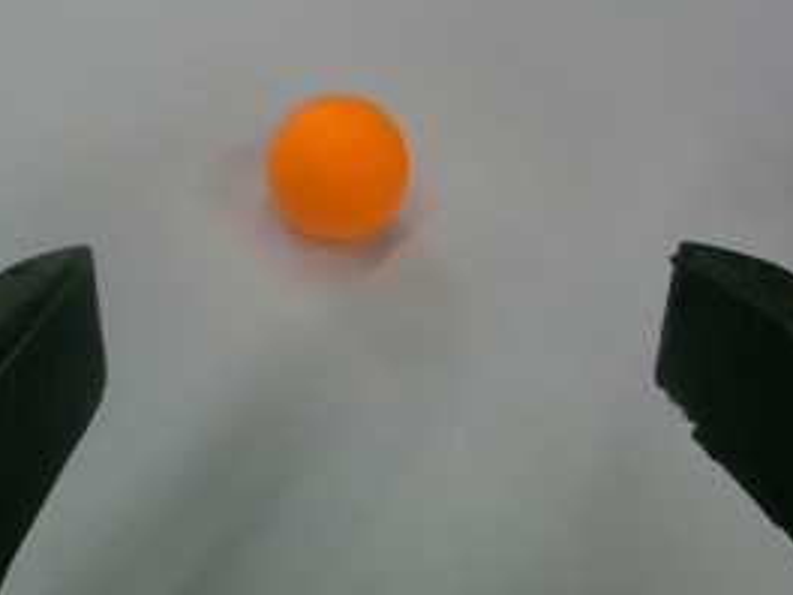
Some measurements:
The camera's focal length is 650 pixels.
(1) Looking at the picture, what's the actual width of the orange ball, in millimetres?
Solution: 37 millimeters
